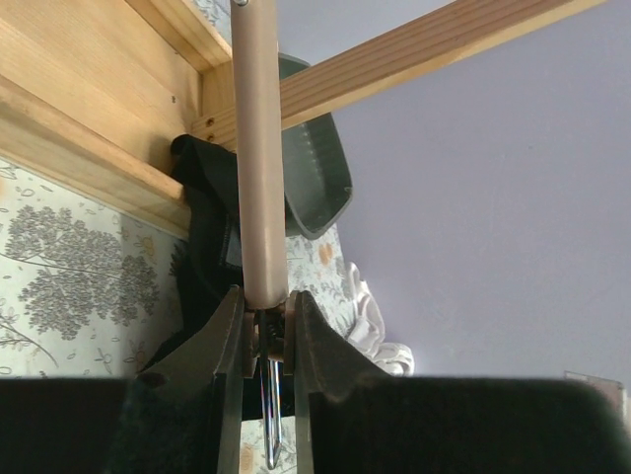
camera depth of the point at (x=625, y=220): 76.2 cm
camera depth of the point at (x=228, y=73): 47.7 cm
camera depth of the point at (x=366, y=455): 3.8 cm
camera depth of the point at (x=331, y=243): 81.5 cm
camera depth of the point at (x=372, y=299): 89.9 cm
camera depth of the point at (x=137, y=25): 40.2 cm
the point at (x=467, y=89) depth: 87.4 cm
